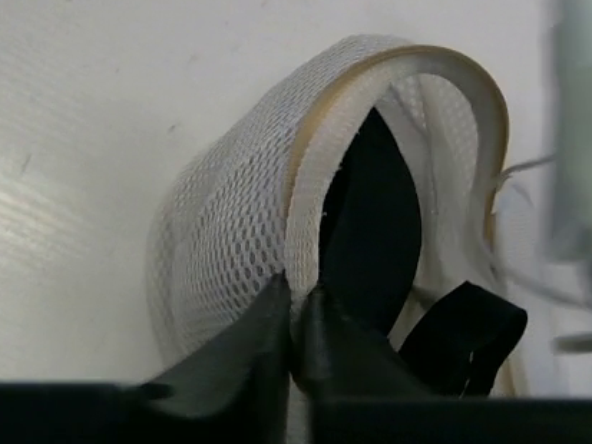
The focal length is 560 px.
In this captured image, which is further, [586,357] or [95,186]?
[586,357]

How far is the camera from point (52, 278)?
0.821ft

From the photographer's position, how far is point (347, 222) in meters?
0.22

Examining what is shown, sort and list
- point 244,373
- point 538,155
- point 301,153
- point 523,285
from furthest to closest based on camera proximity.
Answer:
point 538,155
point 523,285
point 301,153
point 244,373

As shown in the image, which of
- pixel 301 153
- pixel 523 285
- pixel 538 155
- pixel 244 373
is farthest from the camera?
pixel 538 155

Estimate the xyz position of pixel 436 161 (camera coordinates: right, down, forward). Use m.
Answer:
(0.063, -0.027, 0.250)

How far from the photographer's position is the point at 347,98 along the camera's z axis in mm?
159

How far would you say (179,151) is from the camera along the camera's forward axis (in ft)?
0.94

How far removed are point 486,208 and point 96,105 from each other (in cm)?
19.0

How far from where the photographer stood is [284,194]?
0.15m

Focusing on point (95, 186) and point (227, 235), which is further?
point (95, 186)

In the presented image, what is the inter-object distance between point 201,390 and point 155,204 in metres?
0.21

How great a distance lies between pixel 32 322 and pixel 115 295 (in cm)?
3.6

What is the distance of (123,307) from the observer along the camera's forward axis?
0.26m

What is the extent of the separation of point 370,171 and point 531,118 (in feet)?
0.83

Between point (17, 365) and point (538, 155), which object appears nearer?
point (17, 365)

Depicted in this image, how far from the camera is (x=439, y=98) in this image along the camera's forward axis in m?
0.24

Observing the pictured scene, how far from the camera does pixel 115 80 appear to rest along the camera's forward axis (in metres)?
0.28

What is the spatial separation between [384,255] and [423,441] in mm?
208

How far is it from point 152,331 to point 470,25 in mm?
312

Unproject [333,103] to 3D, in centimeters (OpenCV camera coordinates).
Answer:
(1.1, -3.3, 15.7)

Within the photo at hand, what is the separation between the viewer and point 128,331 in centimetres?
26.2

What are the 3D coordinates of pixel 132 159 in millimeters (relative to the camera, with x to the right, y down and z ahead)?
(-79, -30, 275)
